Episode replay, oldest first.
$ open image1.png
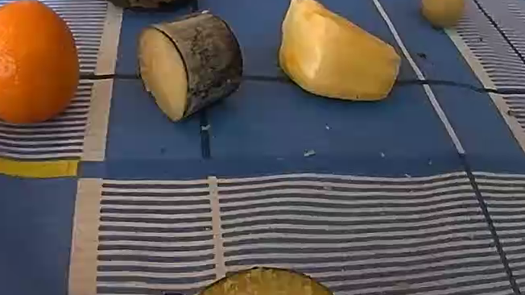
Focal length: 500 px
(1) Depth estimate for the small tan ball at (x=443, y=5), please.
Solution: ~23.4 centimeters
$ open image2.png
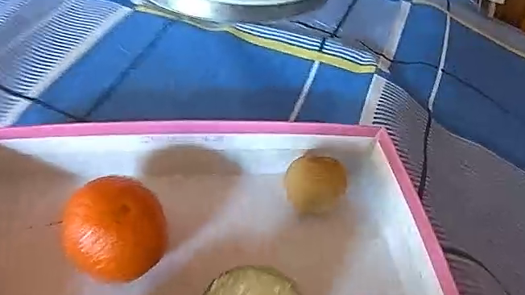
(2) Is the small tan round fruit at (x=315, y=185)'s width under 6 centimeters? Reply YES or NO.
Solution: YES
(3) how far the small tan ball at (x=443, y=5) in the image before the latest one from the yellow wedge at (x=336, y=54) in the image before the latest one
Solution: ~10.1 centimeters
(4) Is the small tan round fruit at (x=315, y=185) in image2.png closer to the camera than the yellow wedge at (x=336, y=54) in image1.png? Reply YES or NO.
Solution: NO
